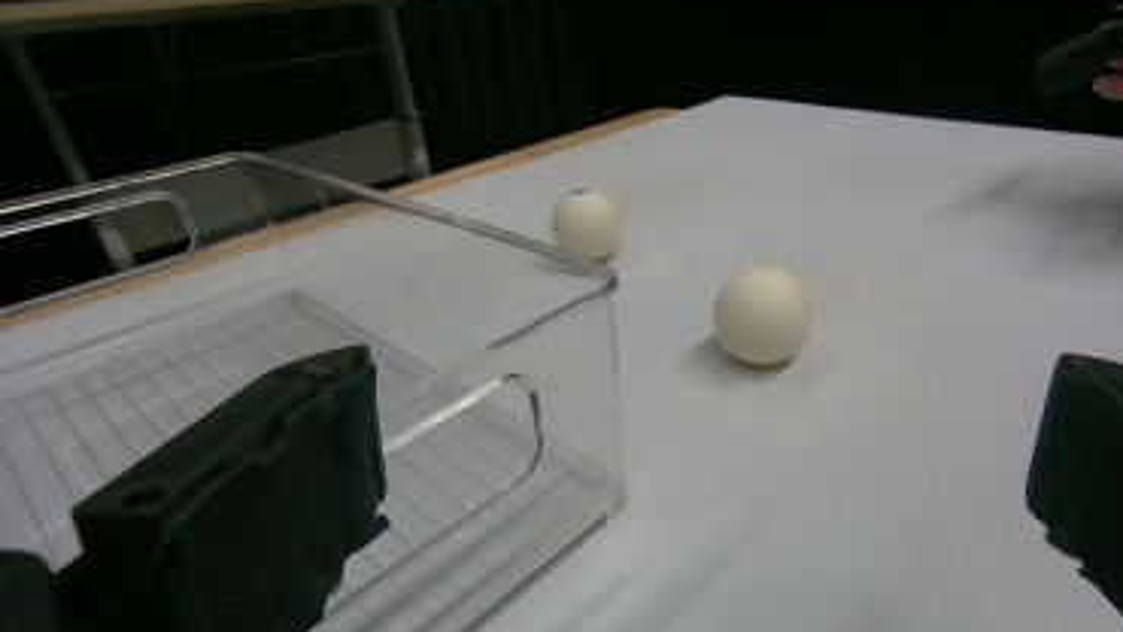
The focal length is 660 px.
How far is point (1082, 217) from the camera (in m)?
0.40
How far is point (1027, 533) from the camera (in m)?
0.20
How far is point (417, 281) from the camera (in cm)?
25.8
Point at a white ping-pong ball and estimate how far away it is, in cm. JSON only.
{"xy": [763, 302], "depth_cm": 25.8}
